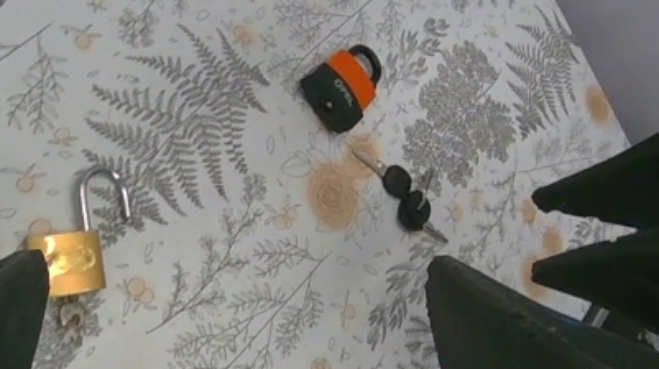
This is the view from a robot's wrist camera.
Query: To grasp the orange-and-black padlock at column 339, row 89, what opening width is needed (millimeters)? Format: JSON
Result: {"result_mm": 41}
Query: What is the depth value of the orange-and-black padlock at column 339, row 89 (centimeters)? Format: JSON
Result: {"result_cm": 41.8}
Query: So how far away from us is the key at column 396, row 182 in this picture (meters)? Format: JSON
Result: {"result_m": 0.459}
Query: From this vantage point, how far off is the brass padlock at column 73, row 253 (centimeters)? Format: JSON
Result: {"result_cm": 32.2}
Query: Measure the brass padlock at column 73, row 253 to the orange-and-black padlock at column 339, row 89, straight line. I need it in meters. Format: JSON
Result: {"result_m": 0.201}
